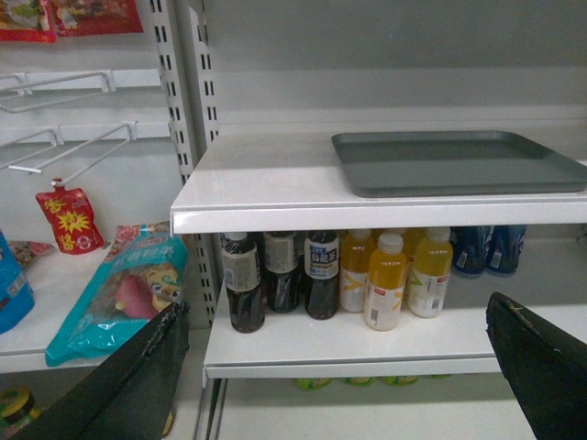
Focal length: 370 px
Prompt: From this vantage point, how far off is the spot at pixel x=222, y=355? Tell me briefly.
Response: 64.8 centimeters or so.

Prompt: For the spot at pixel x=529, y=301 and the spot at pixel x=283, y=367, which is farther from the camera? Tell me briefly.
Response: The spot at pixel x=529, y=301 is more distant.

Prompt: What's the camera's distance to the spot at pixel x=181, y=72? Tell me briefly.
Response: The depth is 73.1 centimeters.

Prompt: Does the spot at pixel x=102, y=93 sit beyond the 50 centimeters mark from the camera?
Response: yep

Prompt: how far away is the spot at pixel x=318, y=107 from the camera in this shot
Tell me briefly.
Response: Close to 76.3 centimeters.

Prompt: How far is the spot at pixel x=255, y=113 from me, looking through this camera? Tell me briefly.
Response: Approximately 76.5 centimeters.

